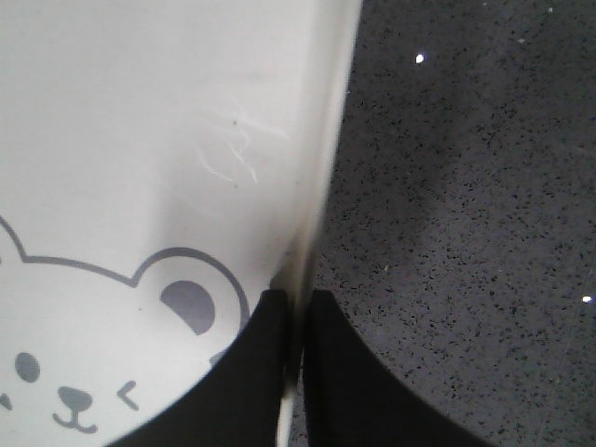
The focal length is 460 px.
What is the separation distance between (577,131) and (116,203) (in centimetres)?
27.3

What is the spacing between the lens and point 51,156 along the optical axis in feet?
0.440

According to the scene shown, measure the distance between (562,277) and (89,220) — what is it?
26.1 centimetres

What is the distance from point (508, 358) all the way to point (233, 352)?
24.1 cm

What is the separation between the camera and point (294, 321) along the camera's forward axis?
0.114m

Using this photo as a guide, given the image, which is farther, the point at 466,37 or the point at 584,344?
the point at 466,37

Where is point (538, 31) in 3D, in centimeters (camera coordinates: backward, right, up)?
(-29.4, 15.4, 11.2)

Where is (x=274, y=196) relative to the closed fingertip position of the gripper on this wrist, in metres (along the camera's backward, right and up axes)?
(-0.005, -0.006, 0.033)

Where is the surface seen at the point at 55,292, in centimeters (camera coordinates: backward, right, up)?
(-14.9, -7.7, -2.8)

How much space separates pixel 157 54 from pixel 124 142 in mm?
27

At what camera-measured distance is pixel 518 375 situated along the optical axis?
0.892 feet

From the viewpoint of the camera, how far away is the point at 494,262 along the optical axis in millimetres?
280

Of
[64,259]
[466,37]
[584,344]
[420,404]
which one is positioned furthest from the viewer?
[466,37]

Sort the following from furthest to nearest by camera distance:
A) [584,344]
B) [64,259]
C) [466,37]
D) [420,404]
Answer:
[466,37], [584,344], [64,259], [420,404]

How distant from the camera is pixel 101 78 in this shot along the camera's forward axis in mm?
123

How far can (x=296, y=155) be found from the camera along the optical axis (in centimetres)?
12.3

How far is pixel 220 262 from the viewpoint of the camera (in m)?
0.134

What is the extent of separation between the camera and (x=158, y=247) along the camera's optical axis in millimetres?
138

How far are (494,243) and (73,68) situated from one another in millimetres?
246

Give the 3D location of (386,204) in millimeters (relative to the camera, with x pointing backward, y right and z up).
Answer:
(-292, 57, 2)

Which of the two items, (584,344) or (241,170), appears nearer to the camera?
(241,170)

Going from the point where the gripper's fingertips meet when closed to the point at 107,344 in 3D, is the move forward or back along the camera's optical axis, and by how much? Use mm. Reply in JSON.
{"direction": "forward", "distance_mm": 28}

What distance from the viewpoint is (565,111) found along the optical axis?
28.6 centimetres

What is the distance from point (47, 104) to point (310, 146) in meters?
0.074

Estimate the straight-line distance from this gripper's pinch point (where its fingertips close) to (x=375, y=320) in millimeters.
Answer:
178

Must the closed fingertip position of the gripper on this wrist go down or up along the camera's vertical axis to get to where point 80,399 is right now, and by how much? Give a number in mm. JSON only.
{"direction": "down", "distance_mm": 34}

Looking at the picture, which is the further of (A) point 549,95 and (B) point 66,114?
(A) point 549,95
